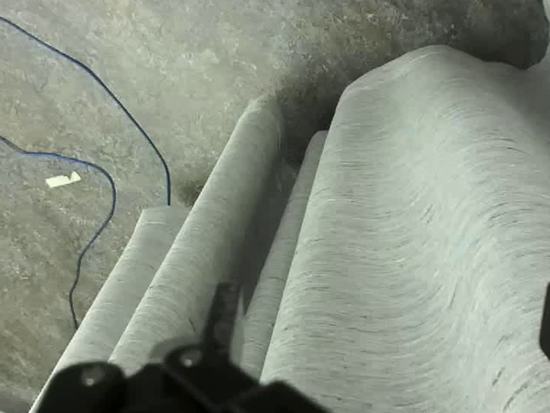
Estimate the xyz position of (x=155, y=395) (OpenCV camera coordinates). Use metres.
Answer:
(-0.024, 0.038, 0.111)

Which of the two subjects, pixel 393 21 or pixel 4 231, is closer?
pixel 393 21

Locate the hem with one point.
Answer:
[425, 62]

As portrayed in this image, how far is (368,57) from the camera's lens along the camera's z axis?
127.4 centimetres

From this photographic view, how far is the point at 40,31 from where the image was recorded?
1477 millimetres

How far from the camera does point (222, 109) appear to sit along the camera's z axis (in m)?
1.435

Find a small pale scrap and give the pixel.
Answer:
(61, 180)

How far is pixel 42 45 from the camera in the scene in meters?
1.495

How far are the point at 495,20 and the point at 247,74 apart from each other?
0.568 meters

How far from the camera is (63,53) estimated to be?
1488 millimetres

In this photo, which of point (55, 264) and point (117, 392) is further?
point (55, 264)

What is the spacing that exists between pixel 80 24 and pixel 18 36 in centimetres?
19.5

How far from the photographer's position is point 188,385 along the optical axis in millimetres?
106

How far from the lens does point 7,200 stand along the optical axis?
1770 mm

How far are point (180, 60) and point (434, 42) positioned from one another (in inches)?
24.02

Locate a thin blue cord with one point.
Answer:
[84,67]

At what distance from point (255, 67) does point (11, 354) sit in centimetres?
152.0

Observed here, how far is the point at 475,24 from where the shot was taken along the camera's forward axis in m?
1.188

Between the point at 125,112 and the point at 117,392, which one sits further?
the point at 125,112

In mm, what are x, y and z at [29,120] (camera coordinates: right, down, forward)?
(-700, -244, 1613)

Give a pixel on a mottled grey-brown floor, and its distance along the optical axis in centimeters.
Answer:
[24, 77], 155.5 centimeters
